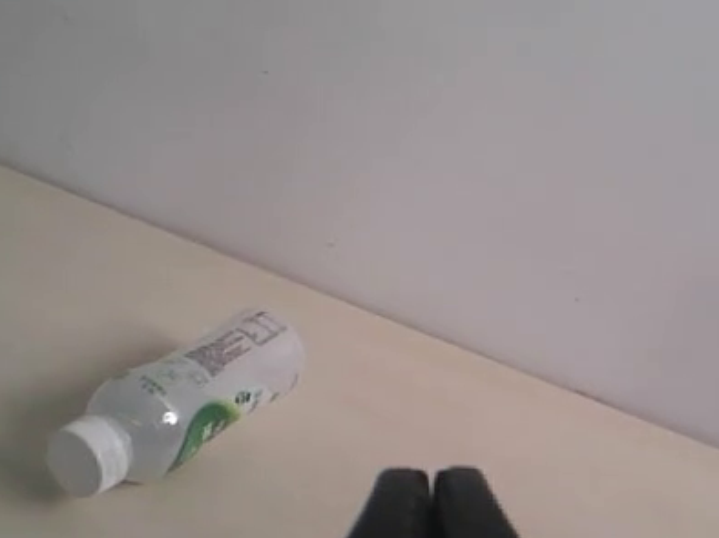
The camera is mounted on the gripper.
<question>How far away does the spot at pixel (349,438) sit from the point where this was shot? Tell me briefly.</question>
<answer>Roughly 627 millimetres from the viewpoint.</answer>
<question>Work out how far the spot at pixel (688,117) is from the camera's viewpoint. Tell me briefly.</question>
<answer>The spot at pixel (688,117) sits about 651 millimetres away.</answer>
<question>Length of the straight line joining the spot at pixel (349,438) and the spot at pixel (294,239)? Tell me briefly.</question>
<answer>roughly 223 millimetres</answer>
